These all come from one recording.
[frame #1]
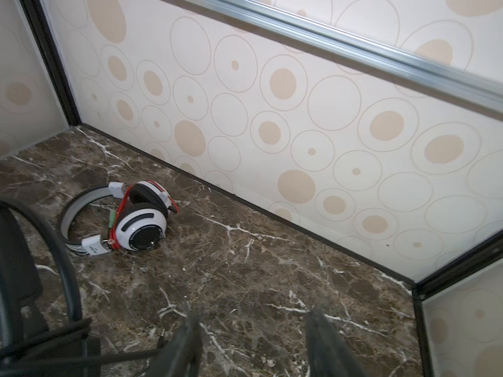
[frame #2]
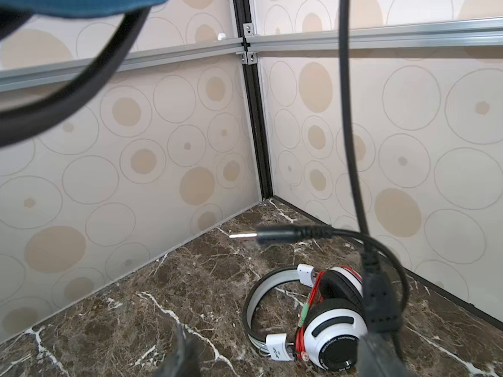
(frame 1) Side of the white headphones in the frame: left.
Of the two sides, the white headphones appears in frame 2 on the right.
